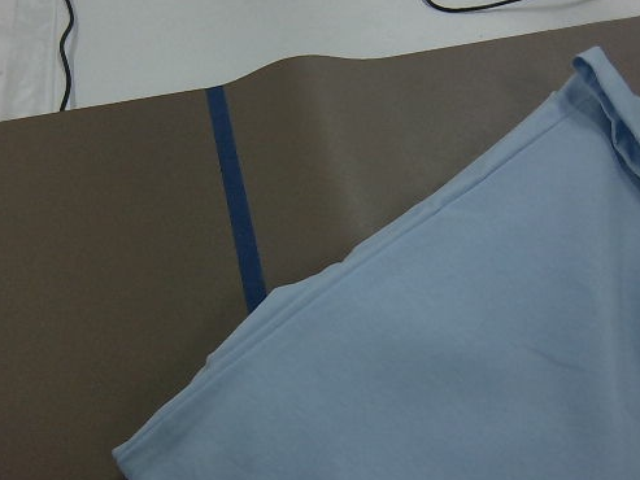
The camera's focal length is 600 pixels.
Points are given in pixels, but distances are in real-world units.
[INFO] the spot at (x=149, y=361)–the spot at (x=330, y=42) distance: 36.1 centimeters
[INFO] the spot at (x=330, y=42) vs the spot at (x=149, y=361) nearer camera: the spot at (x=149, y=361)
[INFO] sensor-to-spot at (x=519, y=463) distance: 23.5 centimeters
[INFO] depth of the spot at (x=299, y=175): 31.3 centimeters
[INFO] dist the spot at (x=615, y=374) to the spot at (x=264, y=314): 15.2 centimeters
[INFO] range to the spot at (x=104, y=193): 30.9 centimeters
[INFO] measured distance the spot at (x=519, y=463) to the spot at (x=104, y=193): 23.1 centimeters
